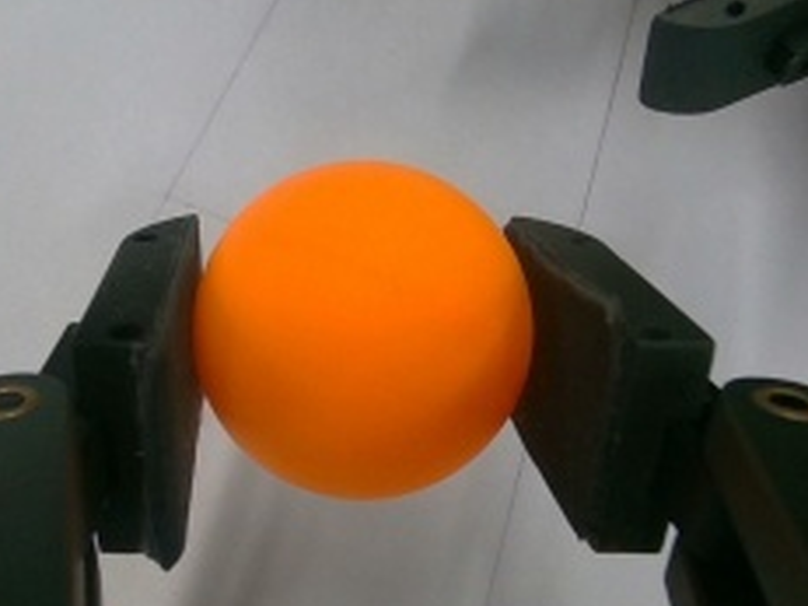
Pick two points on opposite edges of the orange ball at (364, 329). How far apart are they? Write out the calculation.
True size ≈ 3.4 cm
Endpoints: (197, 329), (529, 329)
Apparent size = 529 - 197 = 332 px
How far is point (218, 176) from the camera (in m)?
0.176
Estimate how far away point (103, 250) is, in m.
0.163
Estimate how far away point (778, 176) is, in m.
0.202
